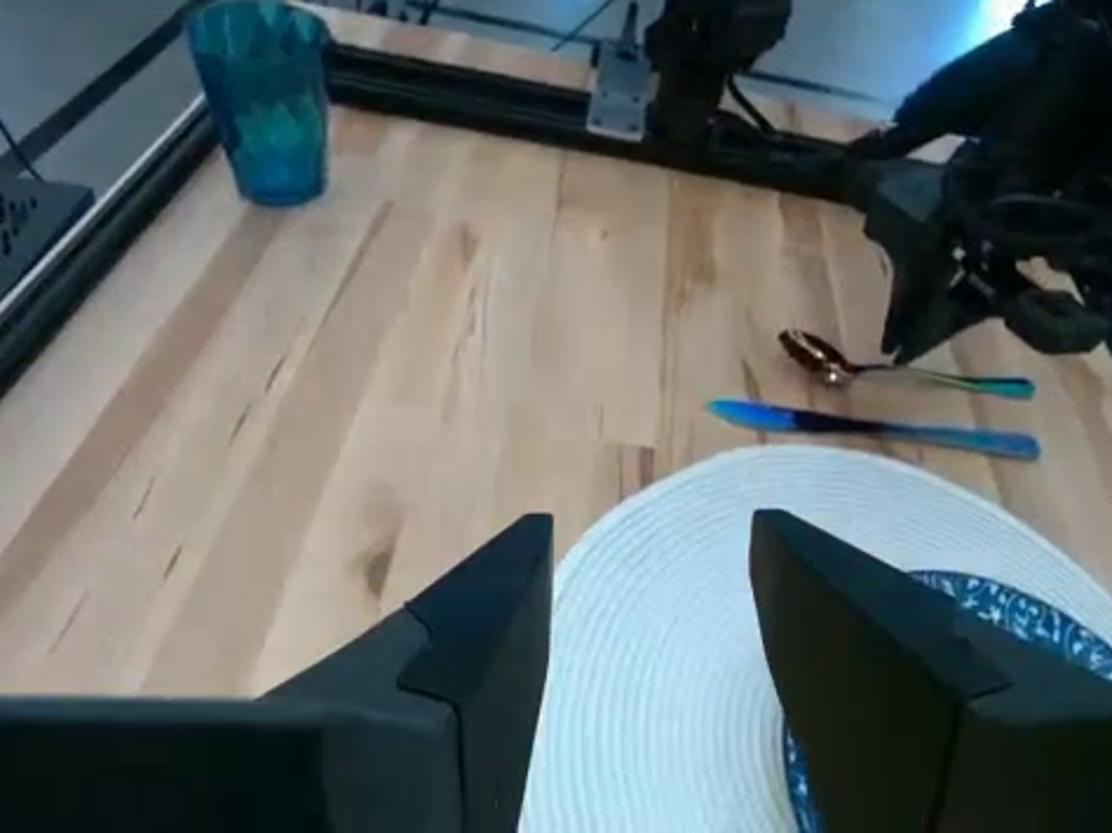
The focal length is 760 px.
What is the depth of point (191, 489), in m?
0.390
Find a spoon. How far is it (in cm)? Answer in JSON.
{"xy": [810, 350], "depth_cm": 53.0}
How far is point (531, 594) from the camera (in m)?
0.082
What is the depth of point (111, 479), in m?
0.386
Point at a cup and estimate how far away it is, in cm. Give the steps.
Position in the image: (259, 38)
Edge pixels: (207, 103), (324, 103)
Apparent size = 324 - 207 = 117 px
Actual size ≈ 7.4 cm
Depth = focal length * actual size / apparent size = 760 * 7.4 / 117 = 48.1 cm
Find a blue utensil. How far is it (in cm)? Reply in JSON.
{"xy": [763, 418], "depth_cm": 48.7}
